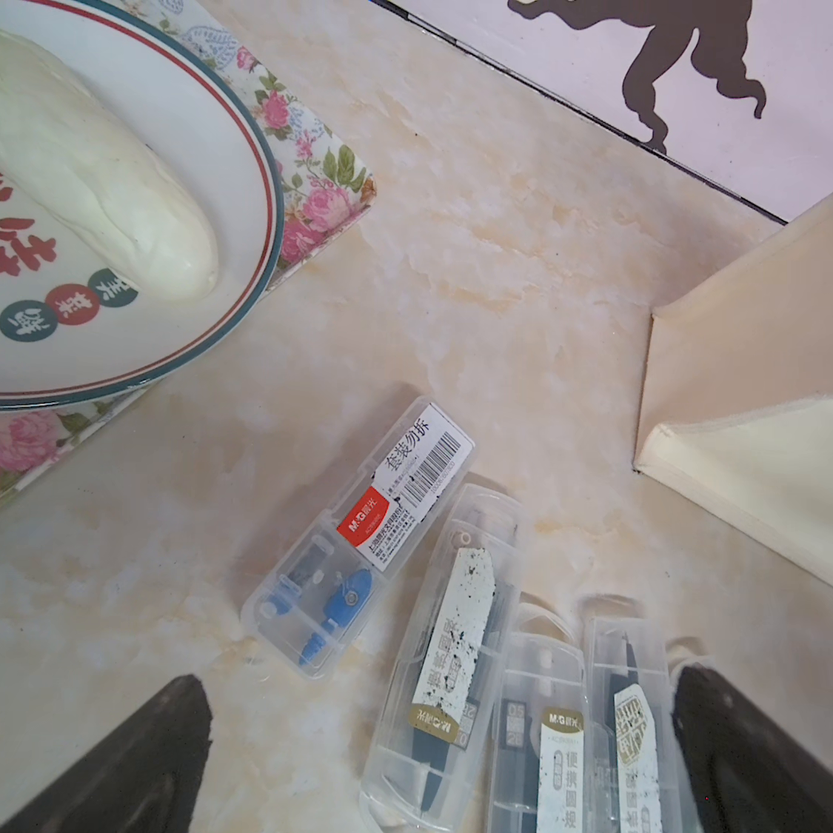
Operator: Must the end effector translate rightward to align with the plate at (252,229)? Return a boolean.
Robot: false
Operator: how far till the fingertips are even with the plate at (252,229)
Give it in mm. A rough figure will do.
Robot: about 185 millimetres
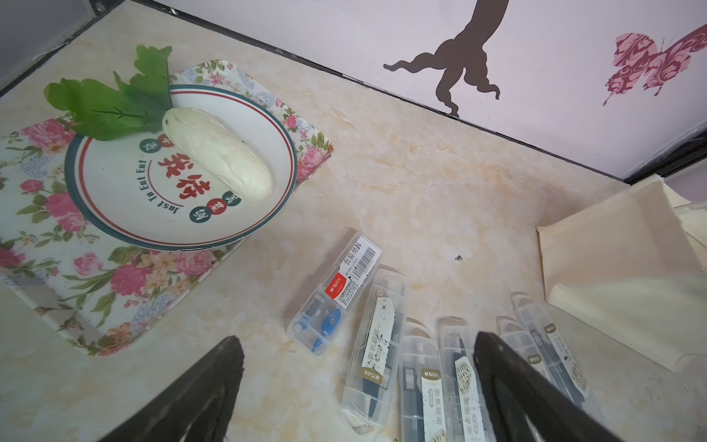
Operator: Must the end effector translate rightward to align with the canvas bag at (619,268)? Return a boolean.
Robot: true
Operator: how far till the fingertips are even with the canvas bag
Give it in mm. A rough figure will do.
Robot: about 175 millimetres
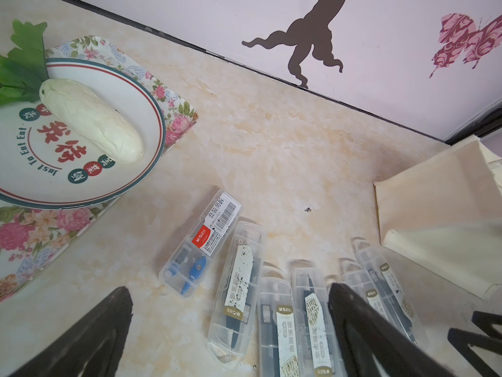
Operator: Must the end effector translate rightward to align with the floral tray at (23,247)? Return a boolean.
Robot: false
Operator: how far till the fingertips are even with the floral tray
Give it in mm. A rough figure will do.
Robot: about 86 millimetres
